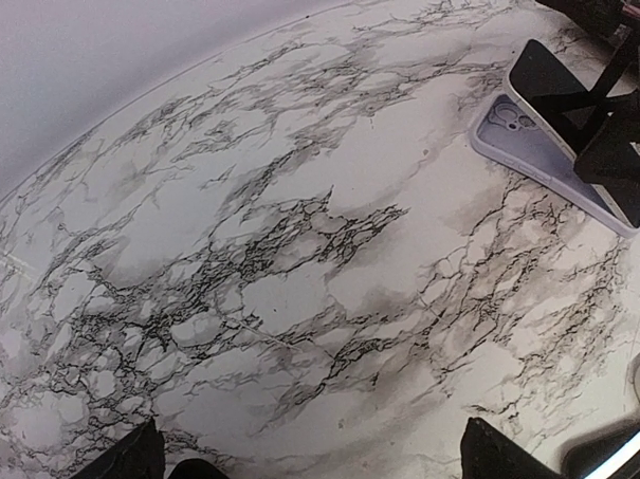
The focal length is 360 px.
is the phone seen at <537, 76> on the gripper's right side
Yes or no?

yes

Would you say the end effector should go up or down, in its camera view, to point directly at the phone seen at <537, 76>? Use a full sentence.

In my own camera frame, to point at the phone seen at <537, 76> I have to go up.

What's the approach-axis offset to the phone seen at <537, 76> from the fingertips? Use a full sentence.

Depth-wise, along the approach, the phone seen at <537, 76> lies in front of the fingers by 5.9in.

